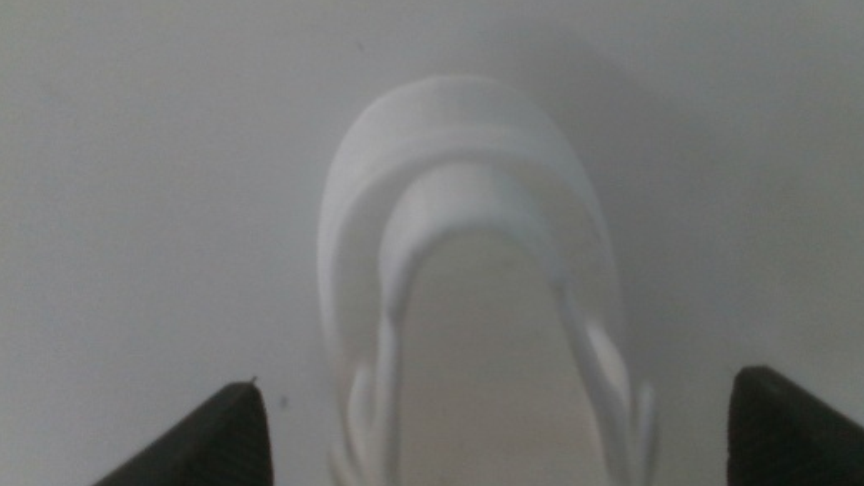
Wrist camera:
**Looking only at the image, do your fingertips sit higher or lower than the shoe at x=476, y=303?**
Lower

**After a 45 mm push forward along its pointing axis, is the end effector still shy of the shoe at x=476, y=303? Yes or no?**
No

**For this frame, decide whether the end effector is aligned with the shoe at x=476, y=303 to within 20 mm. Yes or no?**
Yes

